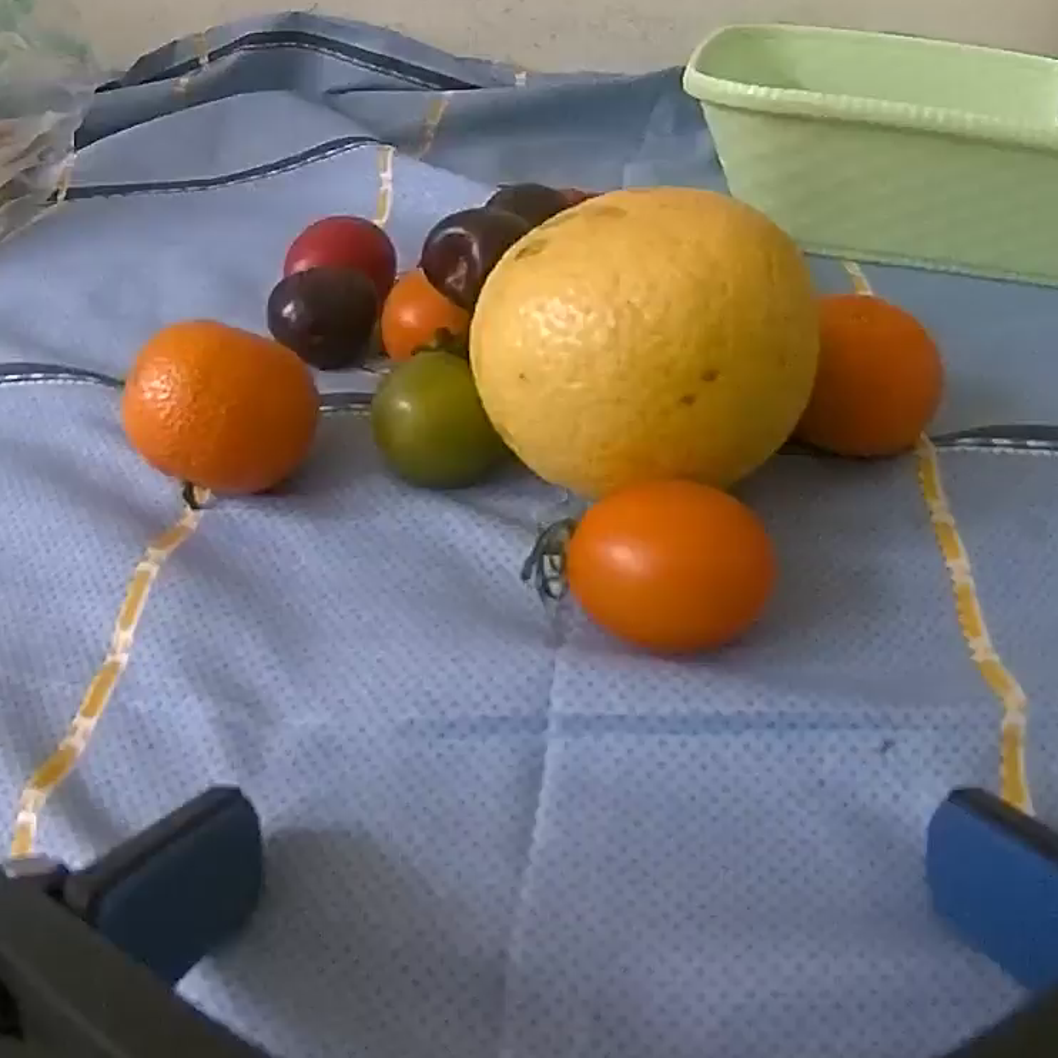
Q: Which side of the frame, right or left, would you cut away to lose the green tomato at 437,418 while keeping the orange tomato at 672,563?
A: Left
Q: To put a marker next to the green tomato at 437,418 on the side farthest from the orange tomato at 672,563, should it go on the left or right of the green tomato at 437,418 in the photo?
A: Left
